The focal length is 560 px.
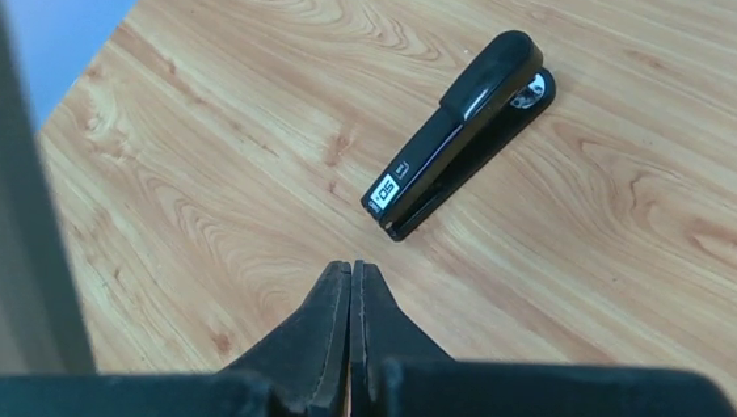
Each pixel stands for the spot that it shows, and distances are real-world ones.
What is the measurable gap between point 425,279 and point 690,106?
7.61 inches

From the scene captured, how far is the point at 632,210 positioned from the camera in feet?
1.111

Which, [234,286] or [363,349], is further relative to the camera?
[234,286]

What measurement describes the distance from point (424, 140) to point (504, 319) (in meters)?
0.120

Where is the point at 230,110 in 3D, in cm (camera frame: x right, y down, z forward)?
(-12.1, -8.5, 48.6)

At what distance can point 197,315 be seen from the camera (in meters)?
0.430

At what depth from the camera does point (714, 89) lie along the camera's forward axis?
0.343m

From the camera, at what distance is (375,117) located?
428 mm

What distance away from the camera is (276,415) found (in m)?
0.040

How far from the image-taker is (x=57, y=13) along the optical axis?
58.0 centimetres

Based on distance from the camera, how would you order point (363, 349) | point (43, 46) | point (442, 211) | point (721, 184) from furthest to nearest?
point (43, 46) → point (442, 211) → point (721, 184) → point (363, 349)

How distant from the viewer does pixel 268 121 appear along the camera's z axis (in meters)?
0.466

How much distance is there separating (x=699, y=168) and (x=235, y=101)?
0.352m

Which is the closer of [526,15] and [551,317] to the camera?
[551,317]

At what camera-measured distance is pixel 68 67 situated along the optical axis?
61.0 cm

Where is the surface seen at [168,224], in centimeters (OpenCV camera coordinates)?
(-16.9, 1.4, 47.0)

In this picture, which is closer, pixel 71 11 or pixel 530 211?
pixel 530 211

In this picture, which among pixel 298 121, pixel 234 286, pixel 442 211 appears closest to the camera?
pixel 442 211

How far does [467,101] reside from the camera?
33.9 centimetres

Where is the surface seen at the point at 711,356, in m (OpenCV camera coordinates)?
(0.181, 0.078, 0.301)

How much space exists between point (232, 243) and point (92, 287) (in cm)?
14.5

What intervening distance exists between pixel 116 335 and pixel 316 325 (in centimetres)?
41.5

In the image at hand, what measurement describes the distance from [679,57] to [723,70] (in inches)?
1.00
